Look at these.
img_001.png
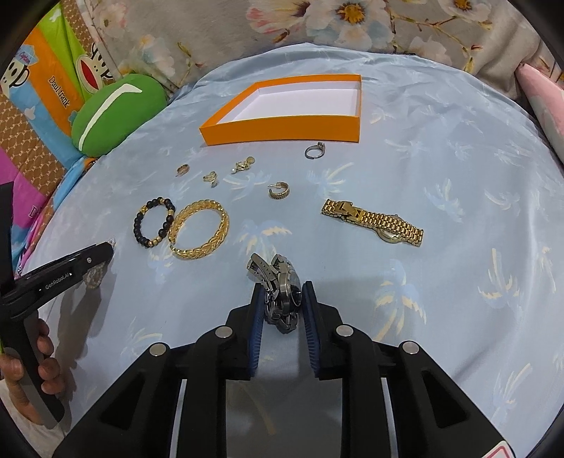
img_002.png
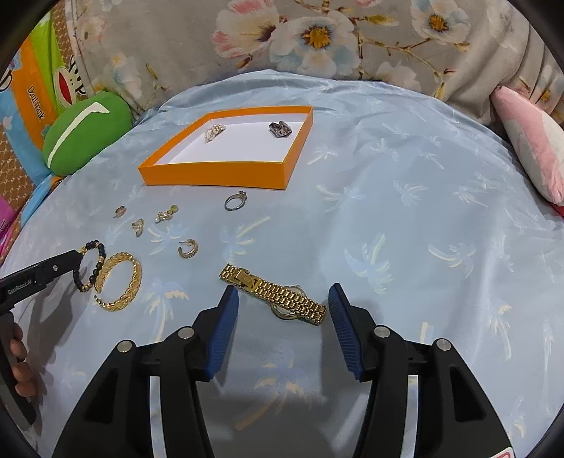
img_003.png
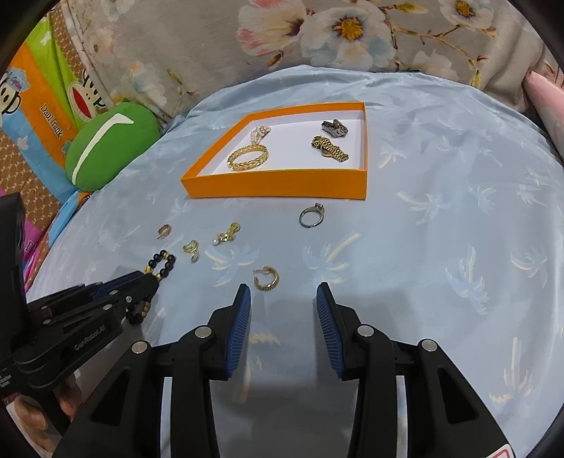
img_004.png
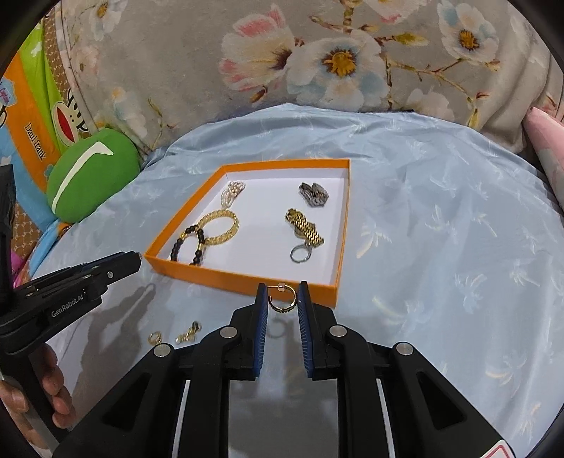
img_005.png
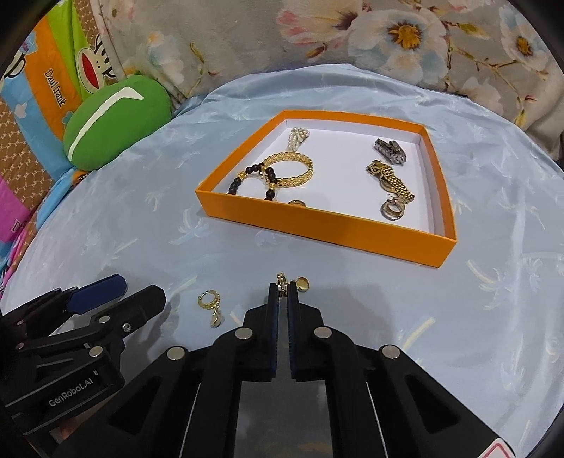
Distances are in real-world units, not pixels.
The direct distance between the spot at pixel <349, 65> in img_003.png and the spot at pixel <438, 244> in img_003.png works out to 19.1 inches.
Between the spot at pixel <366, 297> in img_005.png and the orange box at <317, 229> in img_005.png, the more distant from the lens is the orange box at <317, 229> in img_005.png.
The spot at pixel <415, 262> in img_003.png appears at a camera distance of 5.1 inches.
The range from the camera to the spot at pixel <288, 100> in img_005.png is 14.0 inches.
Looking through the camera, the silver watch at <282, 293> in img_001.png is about 4.4 inches away.
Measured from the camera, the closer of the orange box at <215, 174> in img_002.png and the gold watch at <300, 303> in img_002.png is the gold watch.
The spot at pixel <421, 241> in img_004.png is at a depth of 7.4 inches.
